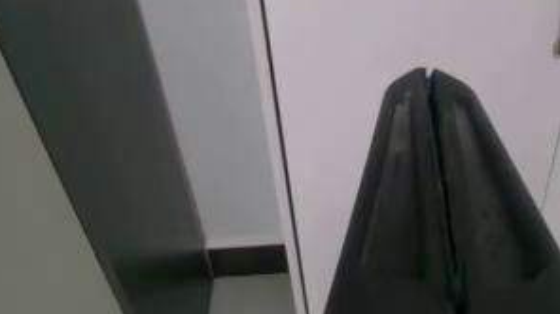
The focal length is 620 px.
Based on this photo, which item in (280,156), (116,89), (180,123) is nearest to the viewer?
(280,156)

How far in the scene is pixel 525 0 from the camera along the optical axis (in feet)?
1.359

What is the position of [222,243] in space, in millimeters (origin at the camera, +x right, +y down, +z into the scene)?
(-86, 133, 1019)

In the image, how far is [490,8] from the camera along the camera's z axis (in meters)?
0.419

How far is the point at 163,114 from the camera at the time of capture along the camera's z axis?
2.668 feet

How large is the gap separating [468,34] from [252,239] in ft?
2.143

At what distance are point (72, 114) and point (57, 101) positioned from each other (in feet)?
0.094

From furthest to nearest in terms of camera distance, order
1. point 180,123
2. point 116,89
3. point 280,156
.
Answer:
point 180,123 → point 116,89 → point 280,156

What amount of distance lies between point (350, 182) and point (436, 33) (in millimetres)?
160

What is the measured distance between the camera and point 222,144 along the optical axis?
88.4 centimetres

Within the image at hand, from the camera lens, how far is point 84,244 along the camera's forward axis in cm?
60.2

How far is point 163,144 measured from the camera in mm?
811

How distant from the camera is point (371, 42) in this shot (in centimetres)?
44.1

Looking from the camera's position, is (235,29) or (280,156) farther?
(235,29)

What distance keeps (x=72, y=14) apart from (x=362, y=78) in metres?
0.265

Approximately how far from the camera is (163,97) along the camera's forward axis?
81.7 cm

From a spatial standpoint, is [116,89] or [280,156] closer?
[280,156]

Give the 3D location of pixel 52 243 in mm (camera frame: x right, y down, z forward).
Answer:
(-198, 75, 601)

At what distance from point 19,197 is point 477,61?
0.389 metres

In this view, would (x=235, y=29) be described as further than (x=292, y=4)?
Yes

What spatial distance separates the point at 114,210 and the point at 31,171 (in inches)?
4.92

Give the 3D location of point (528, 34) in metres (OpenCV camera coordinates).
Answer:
(0.181, -0.089, 0.433)

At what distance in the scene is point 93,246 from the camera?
1.989 ft
